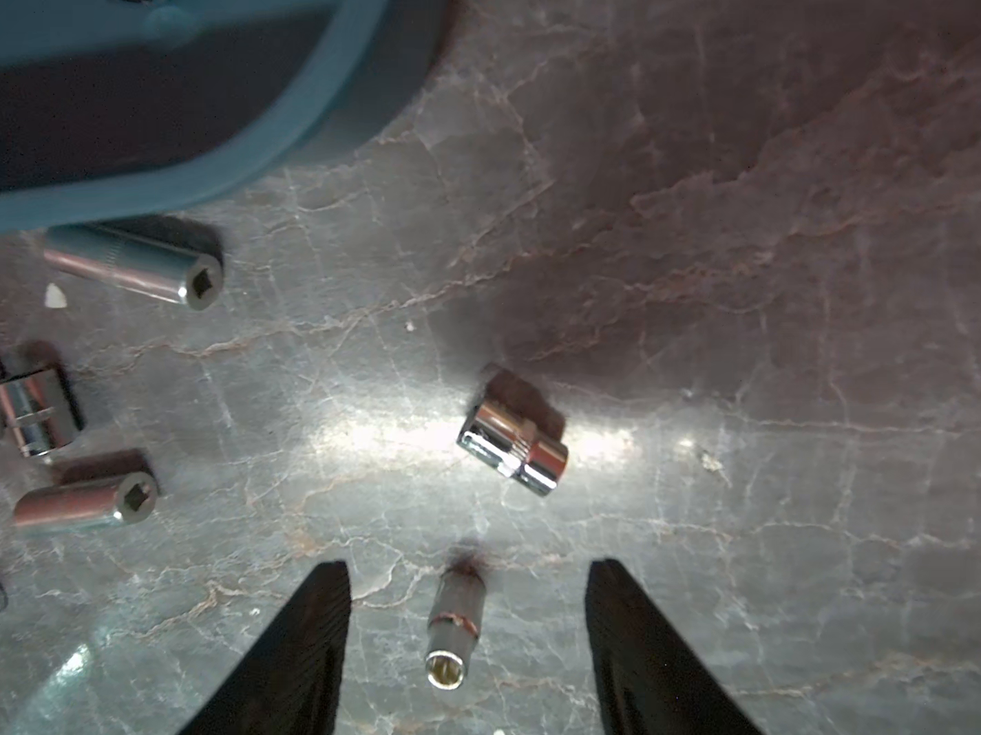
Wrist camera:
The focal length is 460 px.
Operator: Please work out how wide the slim socket is.
Robot: 0.016 m wide.
Operator: Roughly how far is the tabletop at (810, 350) from the slim socket at (456, 630) in the actual scene?
Robot: Estimated: 0.123 m.
Operator: Depth estimate for the slim socket, please.
Robot: The camera is 0.138 m from the slim socket.
